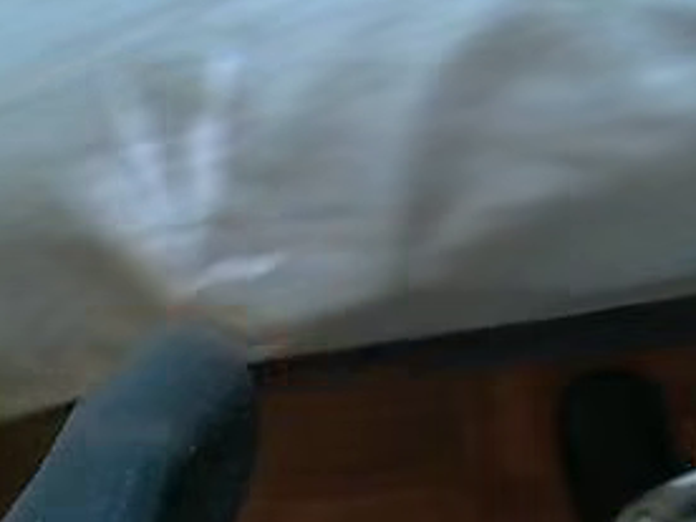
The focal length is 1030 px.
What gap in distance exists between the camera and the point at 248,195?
0.269 meters

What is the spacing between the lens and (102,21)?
0.268 m

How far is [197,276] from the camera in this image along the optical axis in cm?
28.2

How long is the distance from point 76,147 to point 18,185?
2.1cm

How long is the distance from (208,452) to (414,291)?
19.4 centimetres

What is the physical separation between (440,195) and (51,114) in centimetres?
10.5

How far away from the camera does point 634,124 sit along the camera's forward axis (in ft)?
0.788

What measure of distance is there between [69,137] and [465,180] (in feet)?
0.345

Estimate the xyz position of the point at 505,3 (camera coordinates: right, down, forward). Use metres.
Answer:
(0.037, -0.060, 0.241)

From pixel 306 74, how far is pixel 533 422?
477mm

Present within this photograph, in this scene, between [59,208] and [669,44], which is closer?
[669,44]

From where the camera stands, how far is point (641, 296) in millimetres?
280

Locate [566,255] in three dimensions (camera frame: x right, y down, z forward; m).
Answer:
(0.057, -0.001, 0.265)

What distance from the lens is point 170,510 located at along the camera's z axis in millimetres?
70

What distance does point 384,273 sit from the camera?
10.63 inches

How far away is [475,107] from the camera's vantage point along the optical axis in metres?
0.247

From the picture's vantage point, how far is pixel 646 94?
0.237m

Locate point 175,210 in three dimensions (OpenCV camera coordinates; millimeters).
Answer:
(-46, -12, 275)
